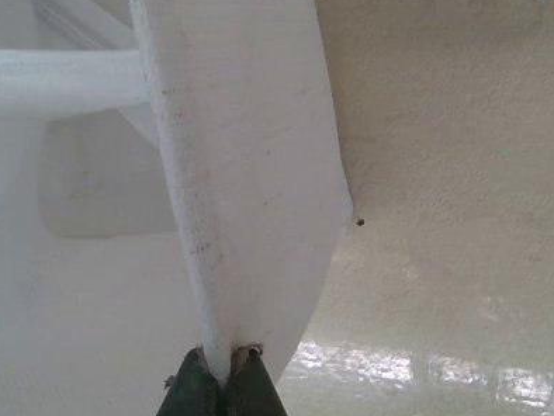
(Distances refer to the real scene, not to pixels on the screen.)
What's the distance between the spot at pixel (x=501, y=314) and the spot at pixel (x=544, y=198)?
=> 3.8 centimeters
Guess how far the spot at pixel (x=501, y=314) is from the lens.
=> 17.8 centimeters
Estimate the camera's range to the spot at pixel (x=499, y=357).
=> 18.1 centimeters
What depth does the camera see the spot at pixel (x=544, y=198) at?
=> 16.7 centimeters
Estimate the distance between the camera and the spot at pixel (x=215, y=135).
=> 8.7 centimeters
